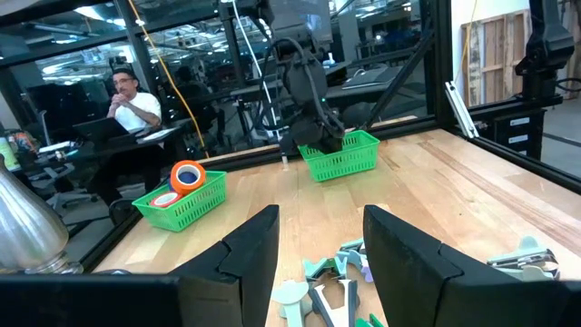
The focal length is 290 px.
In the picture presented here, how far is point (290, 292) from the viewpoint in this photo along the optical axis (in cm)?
28.7

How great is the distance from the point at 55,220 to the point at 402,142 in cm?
69.0

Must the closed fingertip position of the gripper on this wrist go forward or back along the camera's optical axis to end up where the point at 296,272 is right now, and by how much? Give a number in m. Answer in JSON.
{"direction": "forward", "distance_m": 0.260}

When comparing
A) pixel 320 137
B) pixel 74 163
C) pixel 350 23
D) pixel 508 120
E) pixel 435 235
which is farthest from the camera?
pixel 350 23

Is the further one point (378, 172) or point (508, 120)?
point (508, 120)

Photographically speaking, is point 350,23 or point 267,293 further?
point 350,23

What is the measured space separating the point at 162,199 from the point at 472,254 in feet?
1.66

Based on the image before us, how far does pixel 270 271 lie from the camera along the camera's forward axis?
0.287 ft

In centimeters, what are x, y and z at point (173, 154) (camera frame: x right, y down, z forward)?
(-97.9, -9.6, 240.8)

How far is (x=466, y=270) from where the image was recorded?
60 millimetres

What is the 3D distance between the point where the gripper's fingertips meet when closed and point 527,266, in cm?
29.2

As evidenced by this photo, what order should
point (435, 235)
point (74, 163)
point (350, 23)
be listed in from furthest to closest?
point (350, 23), point (74, 163), point (435, 235)

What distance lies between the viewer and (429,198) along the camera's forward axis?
1.522 ft

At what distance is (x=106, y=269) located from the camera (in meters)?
0.47

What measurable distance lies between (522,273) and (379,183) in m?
0.29

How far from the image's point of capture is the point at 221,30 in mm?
2938

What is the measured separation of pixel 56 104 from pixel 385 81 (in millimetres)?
3428

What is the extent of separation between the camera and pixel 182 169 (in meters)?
0.56

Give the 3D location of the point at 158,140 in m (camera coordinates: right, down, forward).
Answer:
(-0.931, -0.181, 2.024)

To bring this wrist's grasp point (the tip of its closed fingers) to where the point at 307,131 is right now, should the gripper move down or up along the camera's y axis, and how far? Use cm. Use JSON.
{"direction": "up", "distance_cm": 8.2}

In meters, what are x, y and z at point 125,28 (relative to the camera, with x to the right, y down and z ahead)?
(-1.725, -1.421, 2.999)

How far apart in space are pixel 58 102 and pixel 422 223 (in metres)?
3.86

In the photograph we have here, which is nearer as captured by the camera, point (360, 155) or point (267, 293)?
point (267, 293)

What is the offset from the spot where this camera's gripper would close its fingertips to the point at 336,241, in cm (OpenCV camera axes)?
(5.1, 8.6, 30.4)

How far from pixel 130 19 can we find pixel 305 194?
10.583 ft

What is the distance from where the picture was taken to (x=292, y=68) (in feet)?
1.59

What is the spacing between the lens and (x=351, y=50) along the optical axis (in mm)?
2904
